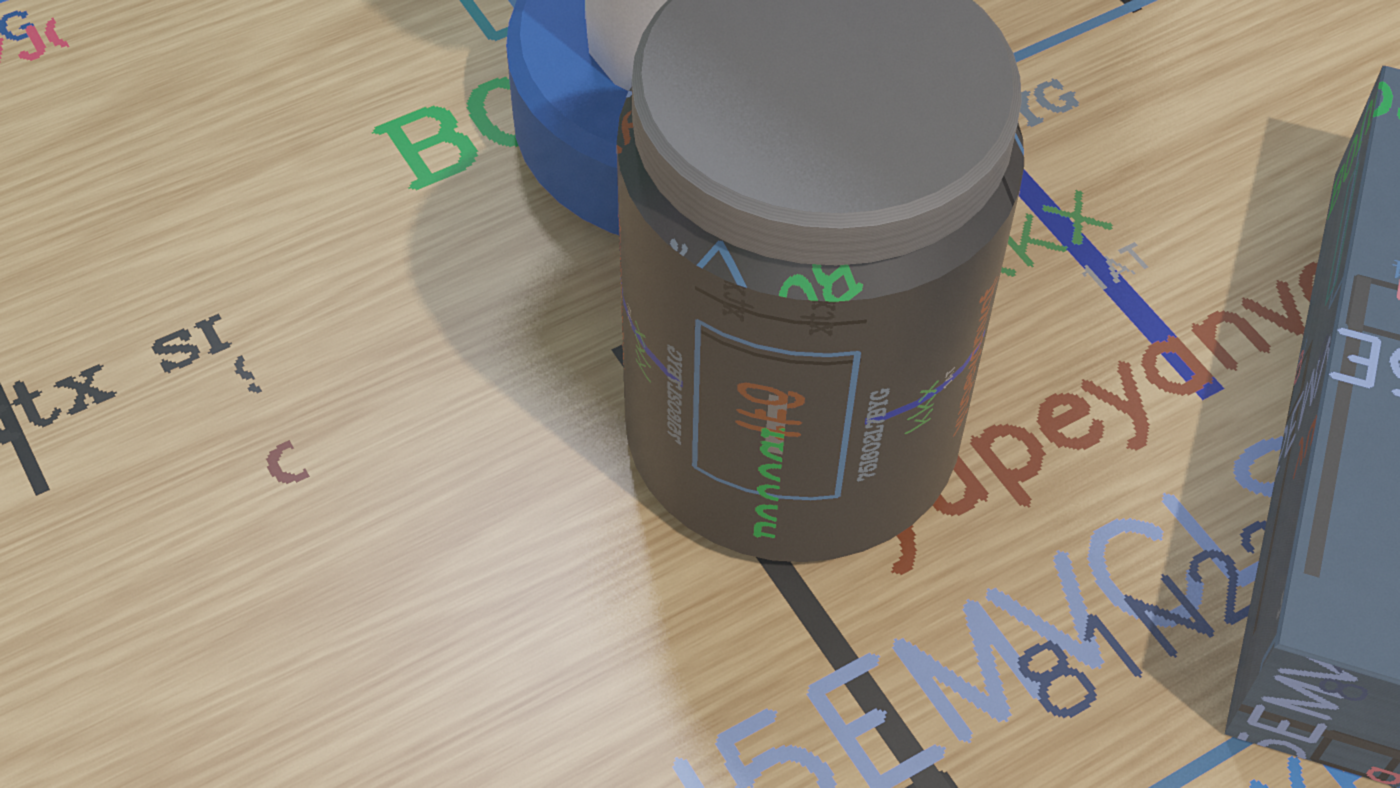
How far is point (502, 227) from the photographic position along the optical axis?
0.52m

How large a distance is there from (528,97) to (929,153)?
0.548ft

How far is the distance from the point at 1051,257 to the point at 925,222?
162 mm

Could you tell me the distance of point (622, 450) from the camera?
1.553 feet

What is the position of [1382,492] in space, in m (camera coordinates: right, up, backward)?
(0.151, -0.022, -0.417)

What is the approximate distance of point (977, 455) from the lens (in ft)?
1.55

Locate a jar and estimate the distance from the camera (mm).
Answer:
(810, 260), 361 mm

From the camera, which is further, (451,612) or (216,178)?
(216,178)

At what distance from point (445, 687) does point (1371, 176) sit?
260 mm

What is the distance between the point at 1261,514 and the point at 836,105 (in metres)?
0.17

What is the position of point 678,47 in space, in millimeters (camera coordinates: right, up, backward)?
(-4, 69, -377)

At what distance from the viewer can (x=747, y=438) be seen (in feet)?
1.34

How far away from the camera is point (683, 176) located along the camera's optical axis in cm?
36.0

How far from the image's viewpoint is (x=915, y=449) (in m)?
0.42

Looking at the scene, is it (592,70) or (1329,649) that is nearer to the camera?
(1329,649)

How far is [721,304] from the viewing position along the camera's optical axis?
0.38 meters

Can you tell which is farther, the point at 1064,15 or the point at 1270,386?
the point at 1064,15

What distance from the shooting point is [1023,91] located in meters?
0.55
